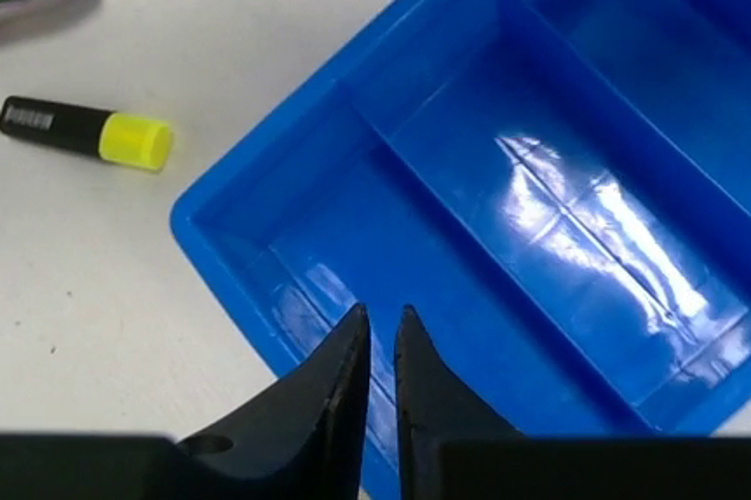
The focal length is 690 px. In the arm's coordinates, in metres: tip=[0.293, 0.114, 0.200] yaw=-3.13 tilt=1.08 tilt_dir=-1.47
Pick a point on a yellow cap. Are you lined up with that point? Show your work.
Yellow cap: at (135, 140)
Where the gripper would land if lowered straight down: (465, 351)
Error right in the image ≈ -0.174 m
Error up in the image ≈ 0.110 m
Image right, in the arm's axes = (cos(yaw), sin(yaw)) = (cos(-3.13), sin(-3.13)) = (-1.000, -0.012)
Image up, in the arm's axes = (-sin(yaw), cos(yaw)) = (0.012, -1.000)
Move = error right · image right + error up · image up = -0.174 · (-1.000, -0.012) + 0.110 · (0.012, -1.000) = (0.175, -0.108) m
Goal = tip + move = (0.293, 0.114) + (0.175, -0.108) = (0.468, 0.006) m
Length of the move = √(0.175² + (-0.108)²) = 0.206 m
Lined up (within 0.02 m)? 0.206 ≥ 0.02, so no
